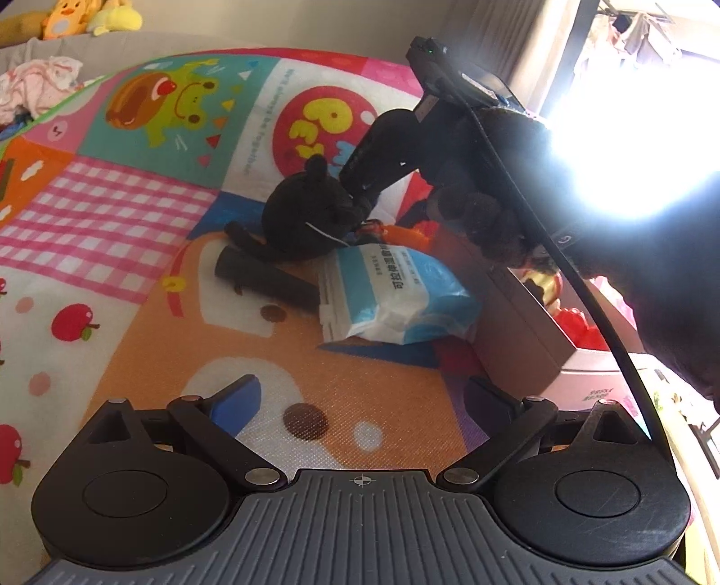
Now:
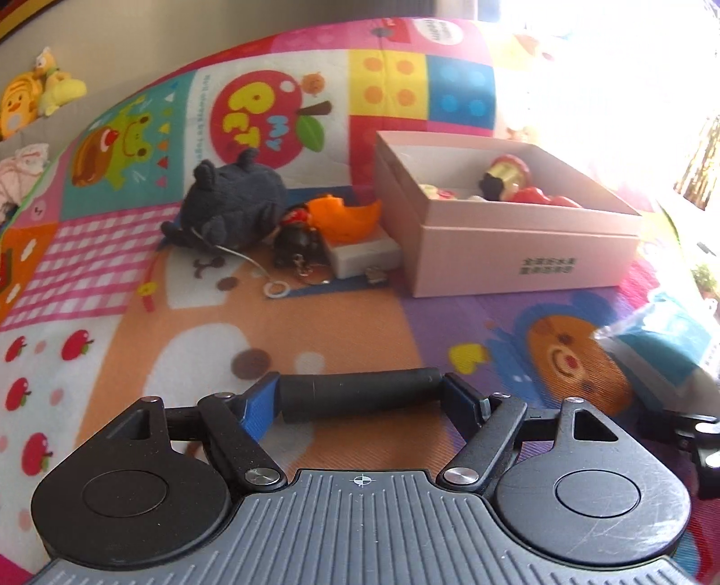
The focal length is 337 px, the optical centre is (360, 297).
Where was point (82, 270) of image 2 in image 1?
[91, 225]
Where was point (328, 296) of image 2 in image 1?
[381, 363]
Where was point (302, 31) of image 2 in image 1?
[394, 66]
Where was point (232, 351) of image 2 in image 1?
[282, 400]
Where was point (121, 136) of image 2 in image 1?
[177, 91]
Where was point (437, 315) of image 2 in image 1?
hidden
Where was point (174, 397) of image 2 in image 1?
hidden
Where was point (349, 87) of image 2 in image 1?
hidden
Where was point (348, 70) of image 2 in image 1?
hidden
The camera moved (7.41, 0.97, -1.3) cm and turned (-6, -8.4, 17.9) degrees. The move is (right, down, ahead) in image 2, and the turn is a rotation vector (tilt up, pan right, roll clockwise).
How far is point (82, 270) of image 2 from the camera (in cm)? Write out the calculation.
In image 1: (91, 225)
Lens distortion: too large to triangulate
Estimated depth ≈ 24.9 cm
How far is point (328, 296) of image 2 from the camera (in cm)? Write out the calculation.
In image 1: (381, 363)
Lens distortion: small
With the camera's turn undone = (381, 363) rotated by (6, 8.4, -17.9) degrees = (444, 311)
Disparity in x = 444 - 328 = 116 px
Pixels from centre = 444 - 360 = 84 px
Depth = (focal length × move right - pixels from centre × move ahead) / disparity = (337 × 7.41 - 84 × (-1.3)) / 116 = (2497.17 - (-109.2)) / 116 = 2606.37 / 116 = 22.5 cm
